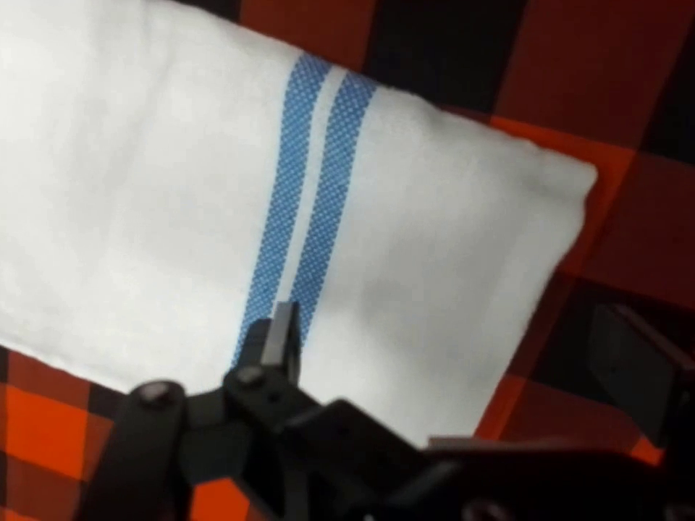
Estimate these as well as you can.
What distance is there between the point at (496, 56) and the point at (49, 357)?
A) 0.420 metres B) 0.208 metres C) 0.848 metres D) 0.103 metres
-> B) 0.208 metres
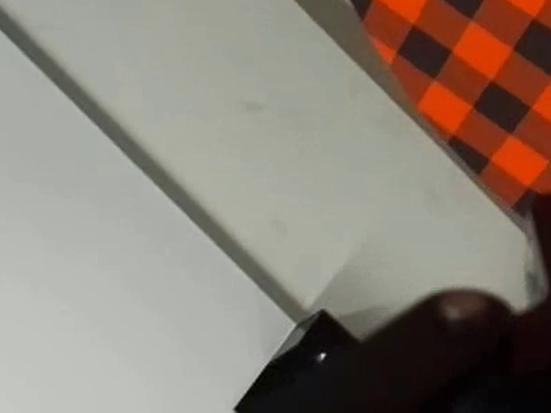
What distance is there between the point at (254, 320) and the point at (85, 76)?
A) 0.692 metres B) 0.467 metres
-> B) 0.467 metres
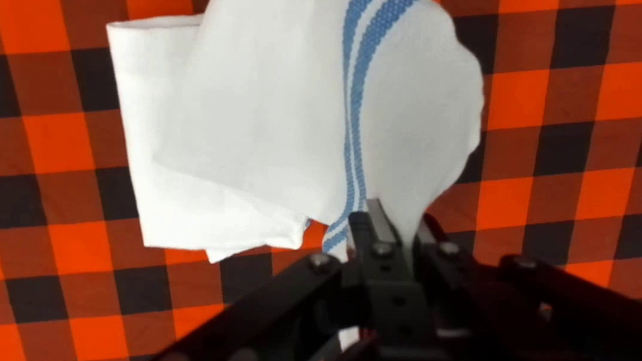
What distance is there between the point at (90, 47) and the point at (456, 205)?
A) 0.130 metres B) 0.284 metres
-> B) 0.284 metres
